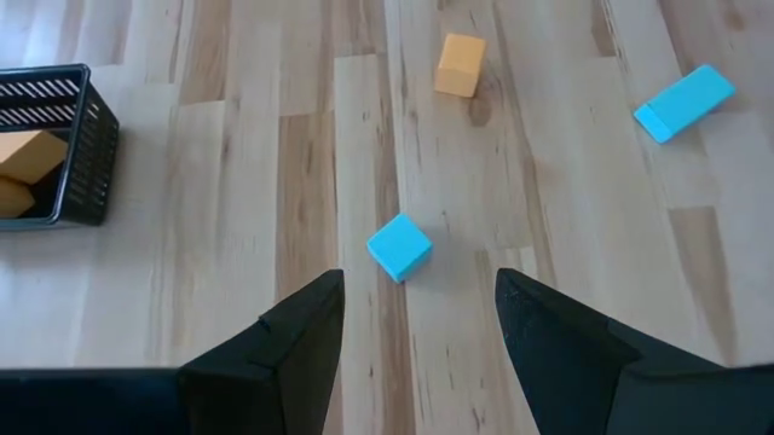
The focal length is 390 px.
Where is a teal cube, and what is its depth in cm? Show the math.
Location: (399, 248)
Edge pixels: (381, 227), (418, 267)
Size in pixels = sqrt((418 - 381)**2 + (267 - 227)**2) = 54 px
True size ~ 3.4 cm
Depth = focal length * true size / size in pixels = 390 * 3.4 / 54 = 24.6 cm
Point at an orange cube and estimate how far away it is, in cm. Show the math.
Location: (460, 62)
Edge pixels: (439, 60), (480, 70)
Size in pixels = sqrt((480 - 439)**2 + (70 - 60)**2) = 42 px
True size ~ 3.0 cm
Depth = focal length * true size / size in pixels = 390 * 3.0 / 42 = 27.9 cm
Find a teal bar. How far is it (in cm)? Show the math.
Location: (683, 104)
Edge pixels: (645, 130), (723, 75)
Size in pixels = sqrt((723 - 645)**2 + (130 - 75)**2) = 95 px
True size ~ 6.6 cm
Depth = focal length * true size / size in pixels = 390 * 6.6 / 95 = 27.1 cm
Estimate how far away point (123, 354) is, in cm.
25.9
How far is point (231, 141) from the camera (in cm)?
29.7
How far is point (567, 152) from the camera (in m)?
0.280
